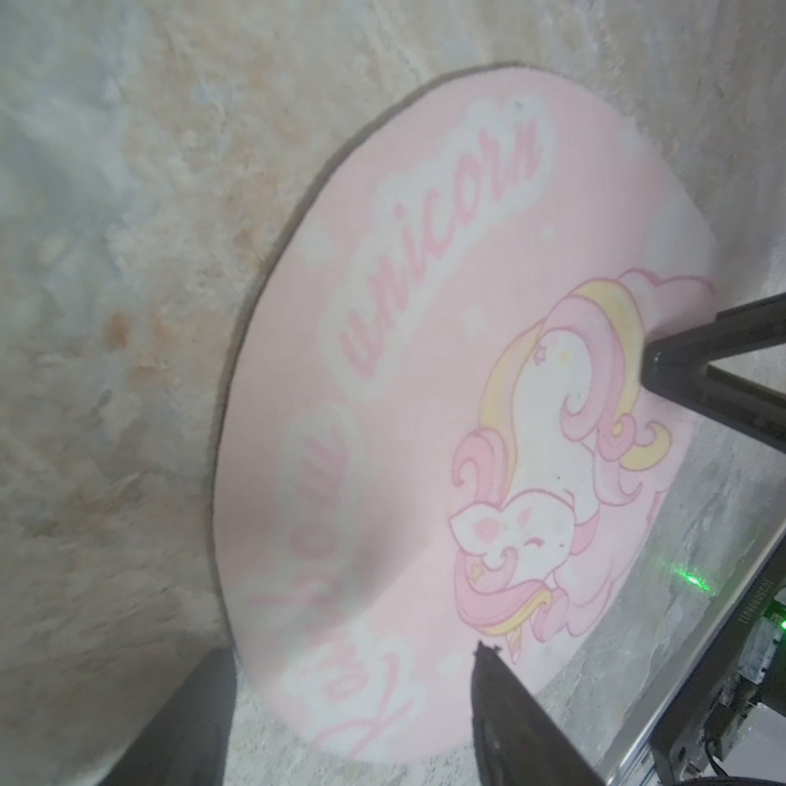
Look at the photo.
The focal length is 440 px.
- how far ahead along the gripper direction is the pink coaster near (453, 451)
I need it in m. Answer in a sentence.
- In the pointing direction, the distance still to close between the jaws and the pink coaster near (453, 451) is 0.032 meters.
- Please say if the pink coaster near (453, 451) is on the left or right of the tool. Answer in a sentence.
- Relative to the gripper, the pink coaster near (453, 451) is on the right.
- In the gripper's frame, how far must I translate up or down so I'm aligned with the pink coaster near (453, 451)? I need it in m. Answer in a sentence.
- The TCP, moving up or down in the end effector's frame to center on the pink coaster near (453, 451), needs to go 0.027 meters up.
